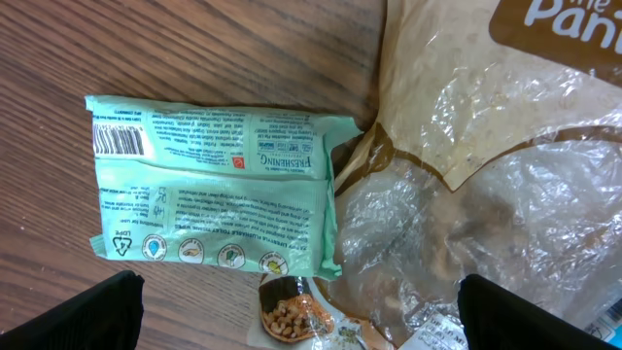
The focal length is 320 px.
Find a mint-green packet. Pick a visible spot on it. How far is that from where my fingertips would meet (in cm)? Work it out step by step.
Where the fingertips would meet: pixel (307, 289), depth: about 9.5 cm
Mint-green packet: pixel (215, 174), depth: about 13.3 cm
Forward = object depth - fingertip depth = 13.3 - 9.5 = 3.8 cm
Right of the fingertips: about -3.9 cm
Down from the fingertips: about -3.4 cm
Distance = sqrt(forward^2 + right^2 + down^2) = sqrt(3.8^2 + (-3.9)^2 + (-3.4)^2) = 6.4 cm
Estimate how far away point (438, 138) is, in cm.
11.1
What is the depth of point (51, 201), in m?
0.174
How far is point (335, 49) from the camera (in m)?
0.139
